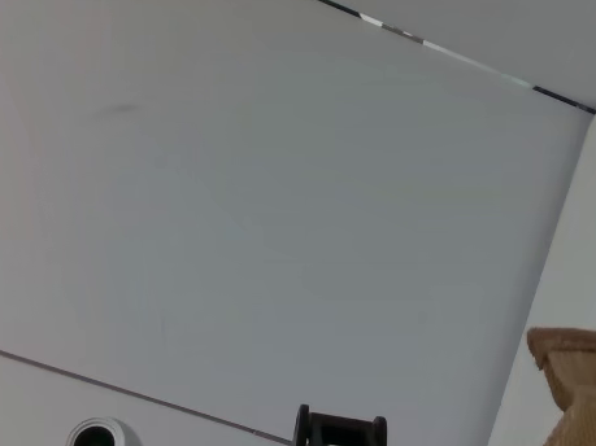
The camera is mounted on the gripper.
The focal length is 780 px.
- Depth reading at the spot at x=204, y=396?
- approx. 72.4 cm
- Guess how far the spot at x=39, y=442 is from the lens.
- approx. 70.1 cm
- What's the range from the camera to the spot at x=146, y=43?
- approx. 73.6 cm
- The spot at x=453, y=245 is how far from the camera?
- approx. 76.6 cm
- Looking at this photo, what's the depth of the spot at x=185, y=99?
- approx. 73.8 cm
